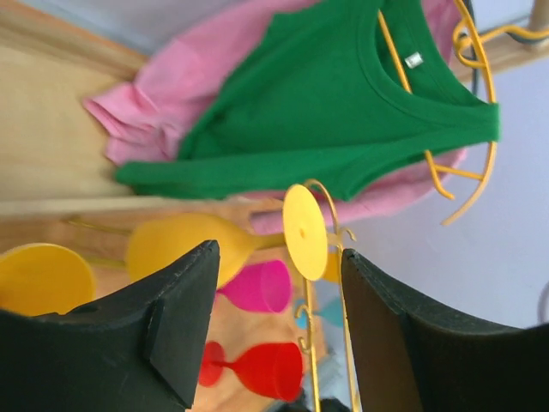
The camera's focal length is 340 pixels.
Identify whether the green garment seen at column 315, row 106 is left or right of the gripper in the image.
Right, judging by the image.
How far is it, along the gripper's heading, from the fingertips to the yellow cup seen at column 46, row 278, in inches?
Looks like 2.2 inches.
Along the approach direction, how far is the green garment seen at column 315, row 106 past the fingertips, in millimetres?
Close to 331 millimetres.
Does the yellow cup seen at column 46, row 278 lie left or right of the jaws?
For the yellow cup seen at column 46, row 278, it's left.
